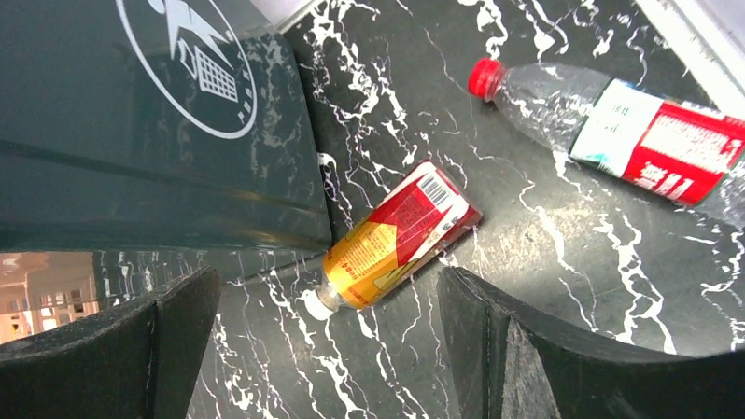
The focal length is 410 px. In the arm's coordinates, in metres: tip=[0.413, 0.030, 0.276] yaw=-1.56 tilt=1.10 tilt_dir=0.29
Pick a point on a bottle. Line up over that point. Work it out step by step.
Bottle: at (658, 142)
Where the gripper would land: (467, 281)
Error right in the image ≈ 0.143 m
Error up in the image ≈ 0.089 m
Image right, in the arm's axes = (cos(yaw), sin(yaw)) = (cos(-1.56), sin(-1.56)) = (0.011, -1.000)
Image up, in the arm's axes = (-sin(yaw), cos(yaw)) = (1.000, 0.011)
Move = error right × image right + error up × image up = 0.143 × (0.011, -1.000) + 0.089 × (1.000, 0.011) = (0.091, -0.142) m
New position = tip + move = (0.413, 0.030) + (0.091, -0.142) = (0.504, -0.112) m
Length of the move = √(0.091² + (-0.142)²) = 0.169 m
Lined up to begin with (within 0.02 m)? 0.169 ≥ 0.02, so no
